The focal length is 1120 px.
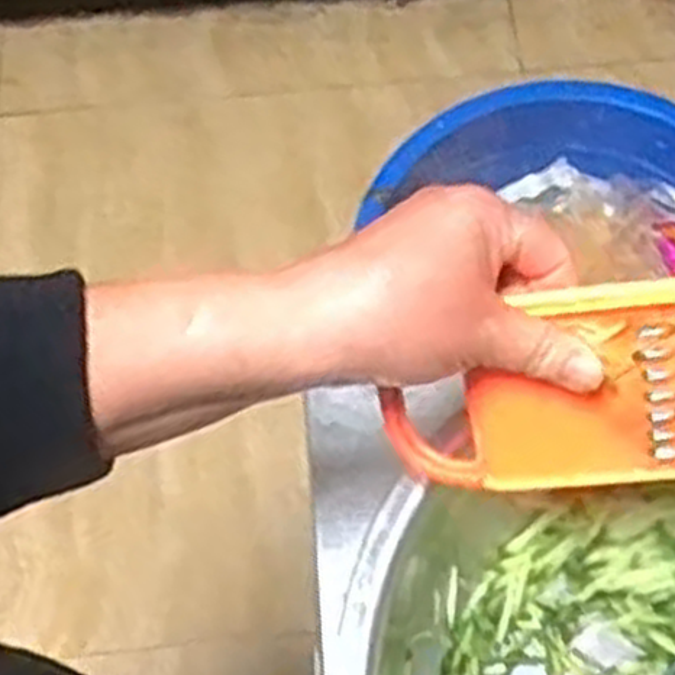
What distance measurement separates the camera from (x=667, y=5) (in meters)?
1.737

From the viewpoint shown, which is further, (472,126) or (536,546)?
(472,126)

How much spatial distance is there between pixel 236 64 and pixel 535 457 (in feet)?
4.625

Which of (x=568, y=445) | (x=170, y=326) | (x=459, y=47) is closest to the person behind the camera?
(x=170, y=326)

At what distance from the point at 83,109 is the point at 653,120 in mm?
961

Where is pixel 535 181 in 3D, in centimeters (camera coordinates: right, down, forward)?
(21.5, -17.0, 120.7)

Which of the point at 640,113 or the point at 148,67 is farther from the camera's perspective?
the point at 148,67

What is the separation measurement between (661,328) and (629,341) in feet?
0.041

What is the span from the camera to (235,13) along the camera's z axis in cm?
174.5

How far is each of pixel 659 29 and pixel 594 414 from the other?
1457 mm

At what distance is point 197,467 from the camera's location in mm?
1403

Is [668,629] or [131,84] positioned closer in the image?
[668,629]

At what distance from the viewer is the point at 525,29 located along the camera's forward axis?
1759 millimetres

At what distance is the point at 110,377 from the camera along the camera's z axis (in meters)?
0.371

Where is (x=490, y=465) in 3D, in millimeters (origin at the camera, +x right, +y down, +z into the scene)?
(61, 51, 447)

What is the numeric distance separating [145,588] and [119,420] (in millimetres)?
1082

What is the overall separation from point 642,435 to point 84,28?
153.1 cm

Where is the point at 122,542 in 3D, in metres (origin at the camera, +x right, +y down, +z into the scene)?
(-0.261, 0.249, 1.407)

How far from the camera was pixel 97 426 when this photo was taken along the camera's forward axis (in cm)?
38.2

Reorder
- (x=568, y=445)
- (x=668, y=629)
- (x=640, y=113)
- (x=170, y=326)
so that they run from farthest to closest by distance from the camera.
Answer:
(x=640, y=113) > (x=668, y=629) > (x=568, y=445) > (x=170, y=326)

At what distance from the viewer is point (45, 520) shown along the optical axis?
4.544 ft

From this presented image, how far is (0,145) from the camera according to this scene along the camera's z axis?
5.768 feet

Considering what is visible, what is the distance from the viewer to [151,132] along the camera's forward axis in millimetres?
1785
